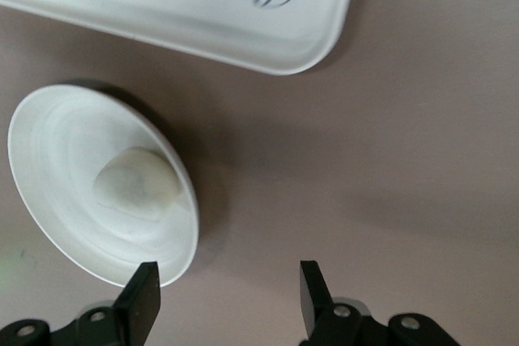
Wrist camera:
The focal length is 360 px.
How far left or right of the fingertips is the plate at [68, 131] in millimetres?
153 mm to the left
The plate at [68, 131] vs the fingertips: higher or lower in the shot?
Higher
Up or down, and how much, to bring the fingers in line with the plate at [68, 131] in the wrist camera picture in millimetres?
56 mm up
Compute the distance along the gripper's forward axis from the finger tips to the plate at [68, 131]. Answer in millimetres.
Around 163 mm
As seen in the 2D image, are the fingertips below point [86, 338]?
No
